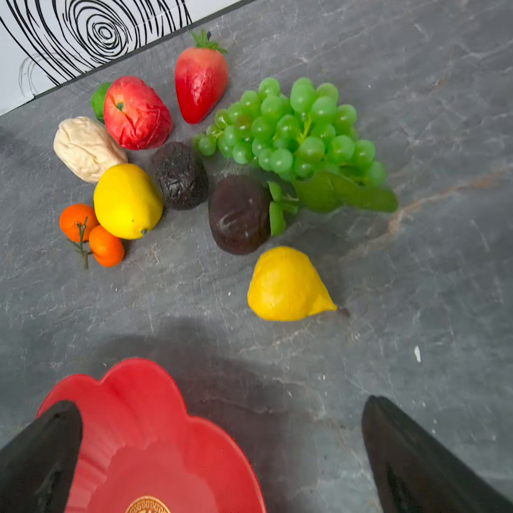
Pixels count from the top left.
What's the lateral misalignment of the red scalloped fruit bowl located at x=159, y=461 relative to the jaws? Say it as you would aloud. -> left by five centimetres
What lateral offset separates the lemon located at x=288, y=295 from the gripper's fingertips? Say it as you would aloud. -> right by five centimetres
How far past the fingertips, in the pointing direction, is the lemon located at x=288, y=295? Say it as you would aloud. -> ten centimetres
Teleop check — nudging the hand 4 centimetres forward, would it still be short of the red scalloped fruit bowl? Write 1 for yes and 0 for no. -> 1
